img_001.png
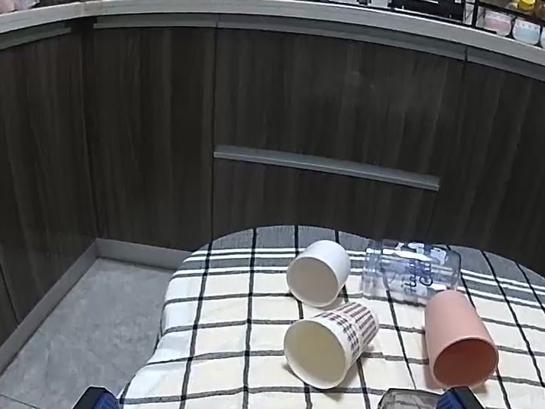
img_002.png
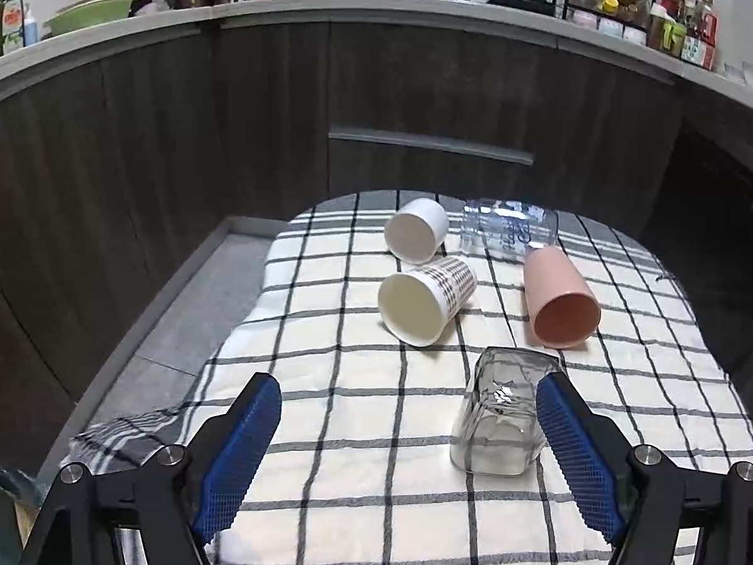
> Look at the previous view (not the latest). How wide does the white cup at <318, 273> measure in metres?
Just about 0.070 m.
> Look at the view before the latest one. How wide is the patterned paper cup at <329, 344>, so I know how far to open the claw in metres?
About 0.067 m.
